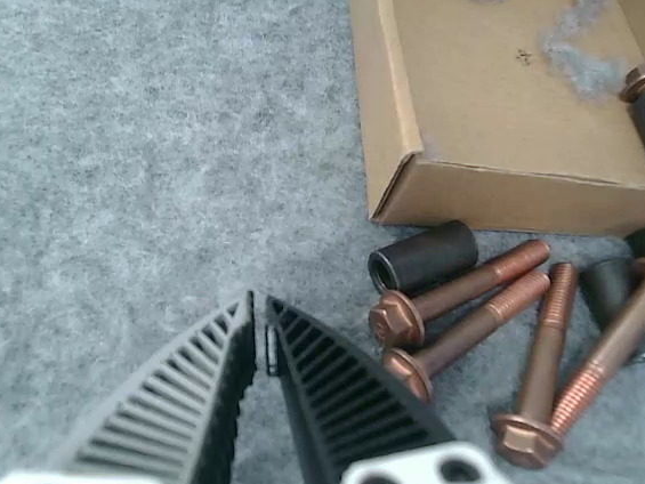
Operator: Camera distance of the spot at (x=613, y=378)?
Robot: Around 18.3 cm.
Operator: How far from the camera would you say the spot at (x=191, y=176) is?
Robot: It's 18.4 cm away.
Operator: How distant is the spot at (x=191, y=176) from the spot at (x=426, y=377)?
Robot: Best guess: 10.5 cm.
